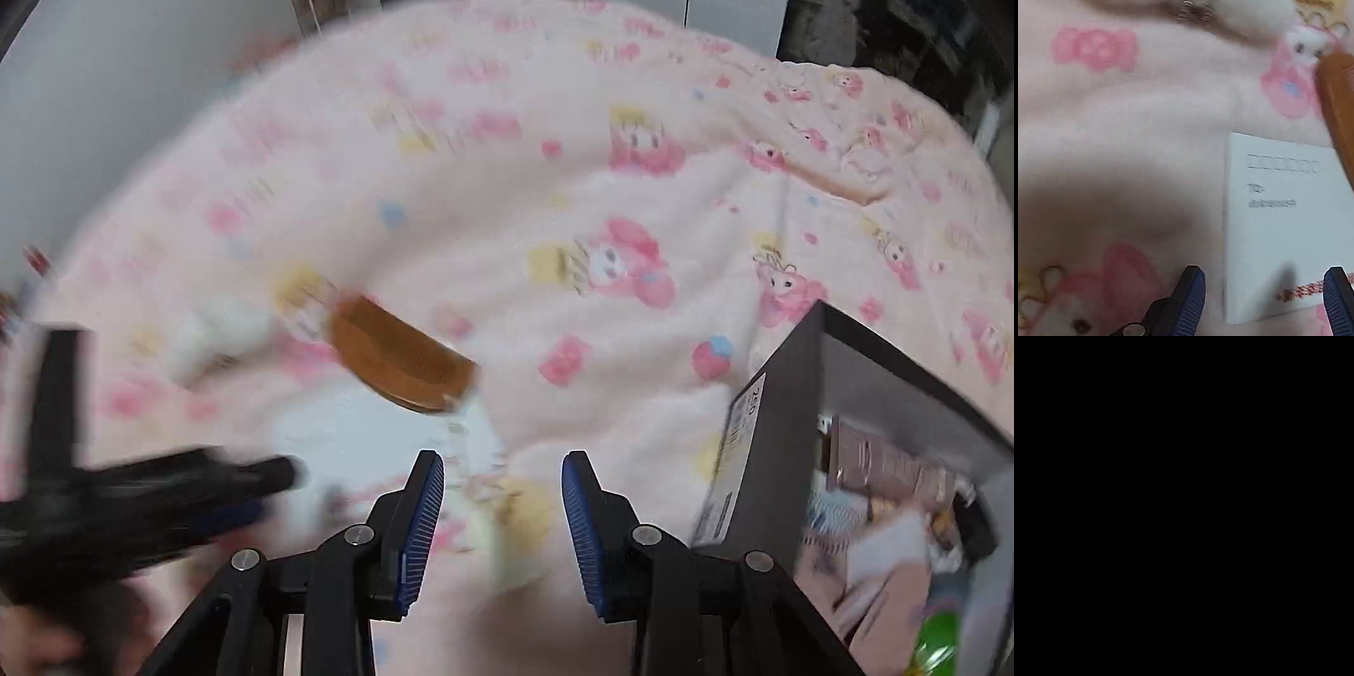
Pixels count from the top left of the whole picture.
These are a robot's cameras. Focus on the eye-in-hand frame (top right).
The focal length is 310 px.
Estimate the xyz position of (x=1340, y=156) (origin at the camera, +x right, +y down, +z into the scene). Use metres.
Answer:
(0.087, -0.008, 0.157)

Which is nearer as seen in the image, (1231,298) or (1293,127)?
(1231,298)

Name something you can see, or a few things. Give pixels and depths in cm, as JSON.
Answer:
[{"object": "pink cartoon-print blanket", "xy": [1075, 149], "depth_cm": 10.3}, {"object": "white envelope", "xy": [1288, 229], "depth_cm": 13.8}]

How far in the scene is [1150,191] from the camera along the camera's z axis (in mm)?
114

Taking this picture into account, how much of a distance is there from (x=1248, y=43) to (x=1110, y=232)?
103 millimetres

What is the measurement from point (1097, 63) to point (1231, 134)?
6.4cm

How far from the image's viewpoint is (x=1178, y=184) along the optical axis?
0.119 metres

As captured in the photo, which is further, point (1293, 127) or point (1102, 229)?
point (1293, 127)

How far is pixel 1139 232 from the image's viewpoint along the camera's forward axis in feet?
0.367

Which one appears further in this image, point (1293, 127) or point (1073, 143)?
point (1293, 127)

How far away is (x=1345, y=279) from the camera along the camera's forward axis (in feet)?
0.295

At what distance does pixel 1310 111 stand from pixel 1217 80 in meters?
0.059

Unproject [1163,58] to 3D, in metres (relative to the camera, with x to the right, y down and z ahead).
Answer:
(-0.010, -0.044, 0.117)

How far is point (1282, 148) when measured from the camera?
5.62 inches

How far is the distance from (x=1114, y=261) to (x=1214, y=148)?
0.197 feet

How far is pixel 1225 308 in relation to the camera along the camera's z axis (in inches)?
4.71

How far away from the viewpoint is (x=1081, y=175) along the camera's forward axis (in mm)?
104

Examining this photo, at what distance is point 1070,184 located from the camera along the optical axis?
103 millimetres
